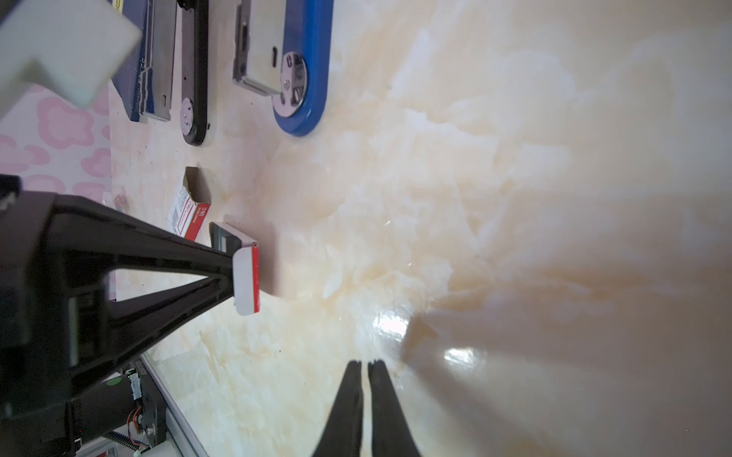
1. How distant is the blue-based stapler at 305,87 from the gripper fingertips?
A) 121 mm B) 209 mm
A
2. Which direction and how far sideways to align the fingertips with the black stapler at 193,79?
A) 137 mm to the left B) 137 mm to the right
A
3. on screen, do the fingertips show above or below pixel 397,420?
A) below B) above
B
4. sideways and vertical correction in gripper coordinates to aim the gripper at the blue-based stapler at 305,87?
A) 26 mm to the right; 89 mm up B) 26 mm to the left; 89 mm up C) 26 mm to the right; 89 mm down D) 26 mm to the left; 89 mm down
B
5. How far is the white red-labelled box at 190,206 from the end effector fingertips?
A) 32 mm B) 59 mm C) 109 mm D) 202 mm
D
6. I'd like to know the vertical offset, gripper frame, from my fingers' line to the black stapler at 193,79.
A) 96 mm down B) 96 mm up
B
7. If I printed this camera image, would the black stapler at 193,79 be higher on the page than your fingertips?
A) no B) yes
B
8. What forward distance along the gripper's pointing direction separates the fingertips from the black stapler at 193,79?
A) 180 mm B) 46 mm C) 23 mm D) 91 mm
A
